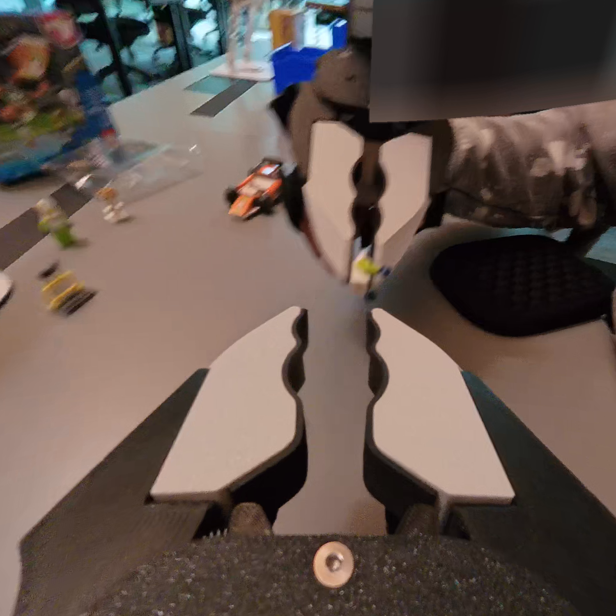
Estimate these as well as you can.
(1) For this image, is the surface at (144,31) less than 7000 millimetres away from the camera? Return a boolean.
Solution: True
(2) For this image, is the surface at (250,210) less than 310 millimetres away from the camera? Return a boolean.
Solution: False
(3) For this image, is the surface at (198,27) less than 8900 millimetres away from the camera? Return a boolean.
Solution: True
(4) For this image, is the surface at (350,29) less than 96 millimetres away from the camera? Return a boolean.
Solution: False
